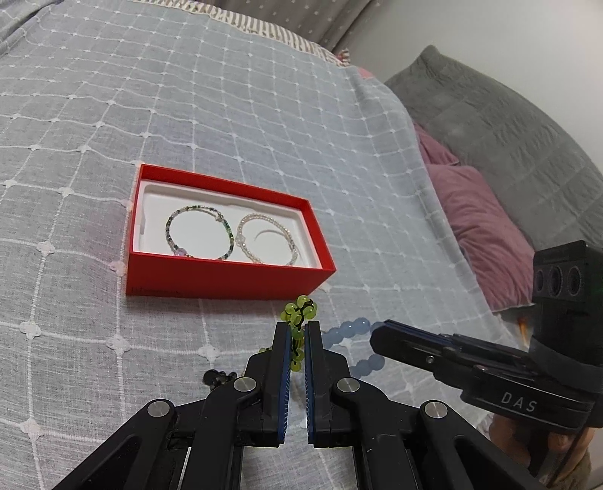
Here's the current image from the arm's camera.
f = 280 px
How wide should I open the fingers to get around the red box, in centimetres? ~10.9 cm
